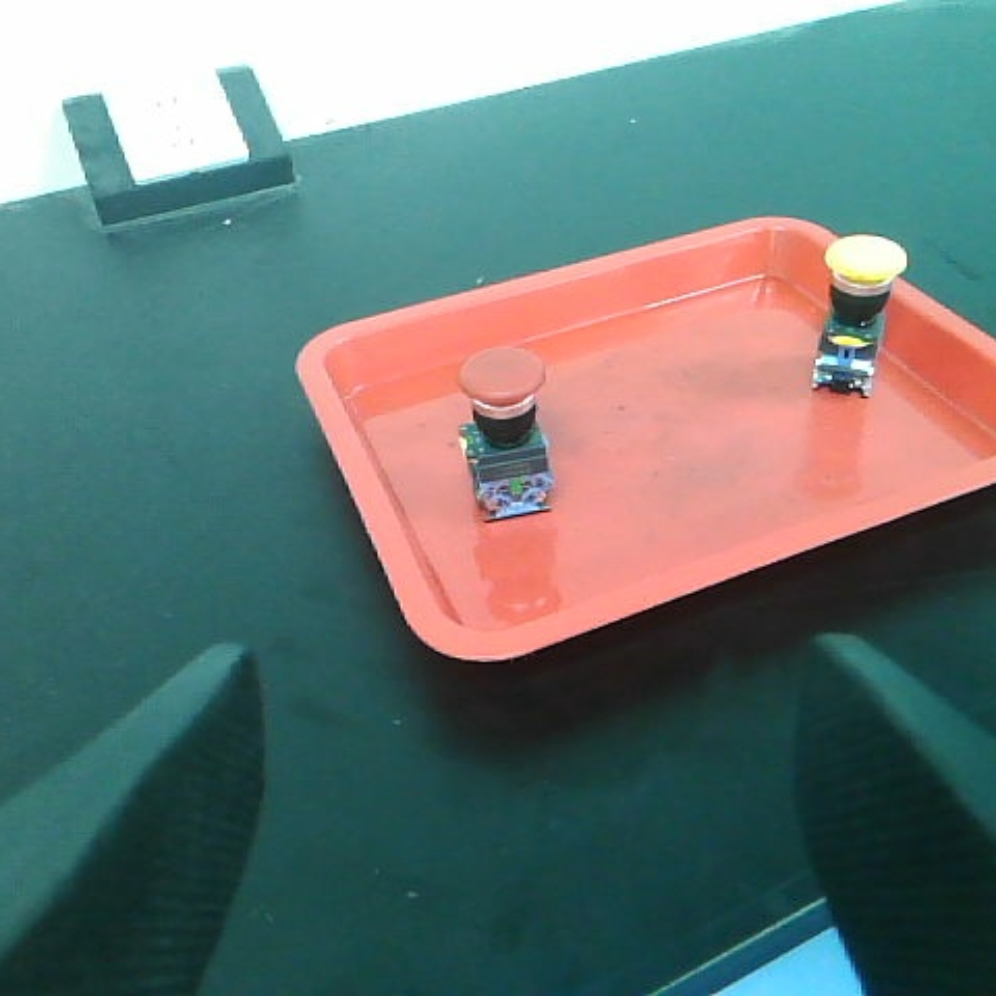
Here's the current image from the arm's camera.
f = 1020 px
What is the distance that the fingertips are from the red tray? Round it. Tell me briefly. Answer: Right now, the red tray is 16 inches from the gripper tips.
